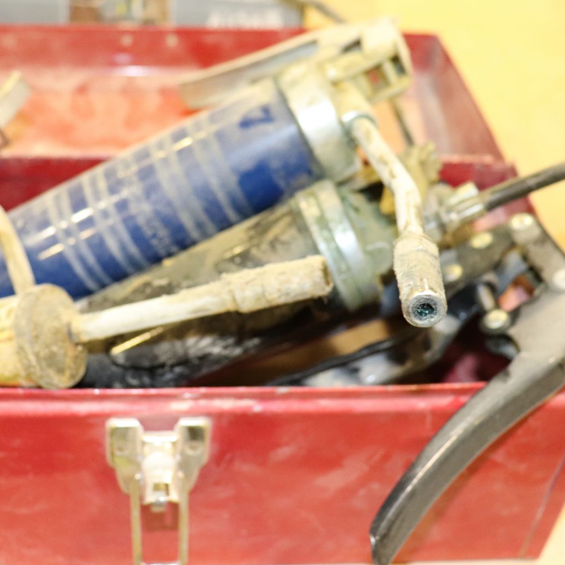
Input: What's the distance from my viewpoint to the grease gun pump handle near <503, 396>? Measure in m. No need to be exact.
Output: I'd say 0.57 meters.
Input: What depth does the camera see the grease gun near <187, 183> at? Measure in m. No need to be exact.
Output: Somewhere near 0.65 meters.
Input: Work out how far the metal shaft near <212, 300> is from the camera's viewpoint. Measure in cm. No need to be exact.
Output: 56 centimeters or so.
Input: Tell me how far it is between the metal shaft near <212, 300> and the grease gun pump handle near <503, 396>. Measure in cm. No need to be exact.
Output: Roughly 14 centimeters in a straight line.
